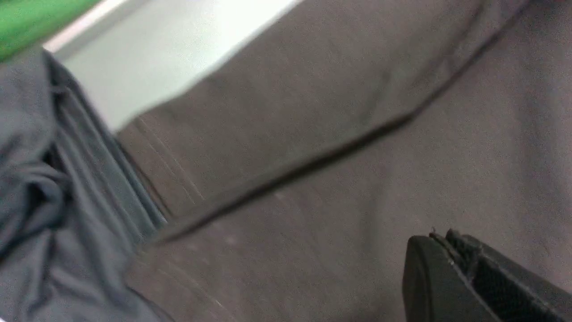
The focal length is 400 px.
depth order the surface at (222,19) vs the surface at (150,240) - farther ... The surface at (222,19).
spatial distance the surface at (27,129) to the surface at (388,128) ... 22.0 cm.
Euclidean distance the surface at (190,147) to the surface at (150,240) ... 6.3 cm.
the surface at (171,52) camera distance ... 28.0 cm.
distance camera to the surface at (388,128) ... 26.1 cm.
